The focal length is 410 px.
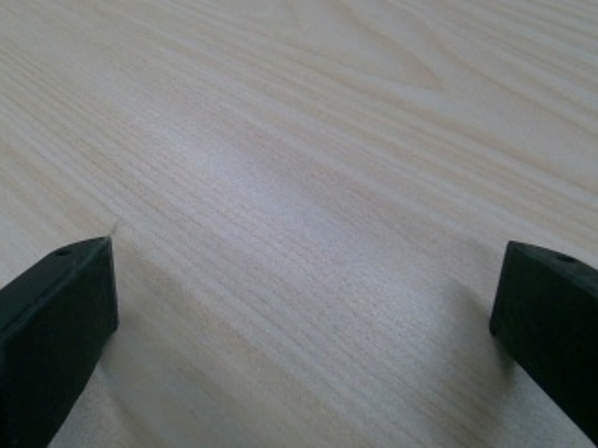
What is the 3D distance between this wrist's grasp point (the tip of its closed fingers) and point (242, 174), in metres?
0.027

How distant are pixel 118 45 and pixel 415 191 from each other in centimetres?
11.3

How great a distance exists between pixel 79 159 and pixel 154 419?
0.077 metres

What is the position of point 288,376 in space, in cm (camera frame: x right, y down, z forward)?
(-0.3, 3.5, 9.4)

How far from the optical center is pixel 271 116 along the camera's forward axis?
0.129 meters

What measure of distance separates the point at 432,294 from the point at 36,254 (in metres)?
0.103

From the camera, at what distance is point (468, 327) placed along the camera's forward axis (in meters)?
0.102

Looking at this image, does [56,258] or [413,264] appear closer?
[56,258]

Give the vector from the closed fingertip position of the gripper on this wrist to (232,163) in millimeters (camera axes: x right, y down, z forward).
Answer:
(-18, -24, 7)

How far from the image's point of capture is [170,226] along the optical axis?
0.108 meters

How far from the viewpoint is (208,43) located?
0.142m

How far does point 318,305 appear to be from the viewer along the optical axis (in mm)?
102

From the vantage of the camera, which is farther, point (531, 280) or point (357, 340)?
point (357, 340)

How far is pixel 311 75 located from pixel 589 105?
9.1 cm

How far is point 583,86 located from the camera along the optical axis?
144 mm

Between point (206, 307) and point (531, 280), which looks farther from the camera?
point (206, 307)

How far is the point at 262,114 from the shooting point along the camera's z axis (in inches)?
5.07

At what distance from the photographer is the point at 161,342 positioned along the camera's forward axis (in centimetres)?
9.5

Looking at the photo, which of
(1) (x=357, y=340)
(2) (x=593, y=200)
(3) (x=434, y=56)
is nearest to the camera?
(1) (x=357, y=340)

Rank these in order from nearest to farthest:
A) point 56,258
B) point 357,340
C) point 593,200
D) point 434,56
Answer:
1. point 56,258
2. point 357,340
3. point 593,200
4. point 434,56

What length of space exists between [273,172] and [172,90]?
0.152ft

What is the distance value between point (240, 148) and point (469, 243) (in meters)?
0.070

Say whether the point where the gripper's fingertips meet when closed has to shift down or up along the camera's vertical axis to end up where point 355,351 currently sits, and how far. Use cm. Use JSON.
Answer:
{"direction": "down", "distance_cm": 2.4}

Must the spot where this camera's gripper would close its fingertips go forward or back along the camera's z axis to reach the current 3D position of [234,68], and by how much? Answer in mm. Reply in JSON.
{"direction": "forward", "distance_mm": 25}

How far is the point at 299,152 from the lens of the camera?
0.404 feet

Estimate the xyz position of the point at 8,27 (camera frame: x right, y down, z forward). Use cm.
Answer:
(-10.8, -7.3, 14.0)

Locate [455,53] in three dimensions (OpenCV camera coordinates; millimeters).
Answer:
(55, -60, 148)
